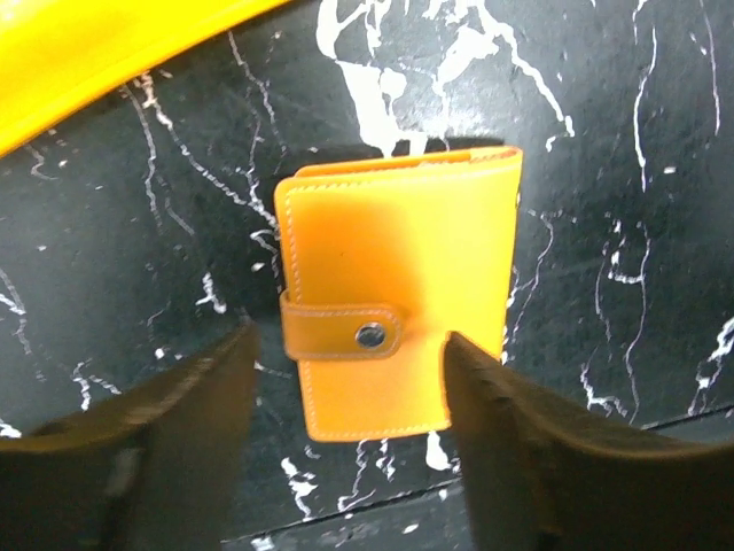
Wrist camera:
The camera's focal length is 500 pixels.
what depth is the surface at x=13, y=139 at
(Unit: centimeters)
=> Looks like 10.9 centimeters.
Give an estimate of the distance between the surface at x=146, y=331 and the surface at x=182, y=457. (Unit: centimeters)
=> Somewhere around 9.6 centimeters.
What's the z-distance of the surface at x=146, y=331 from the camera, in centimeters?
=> It's roughly 17.4 centimeters from the lens.
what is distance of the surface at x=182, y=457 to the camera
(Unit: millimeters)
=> Somewhere near 91 millimeters.
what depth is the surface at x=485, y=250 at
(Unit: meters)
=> Approximately 0.159 meters.
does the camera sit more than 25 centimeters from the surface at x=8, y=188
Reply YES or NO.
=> NO
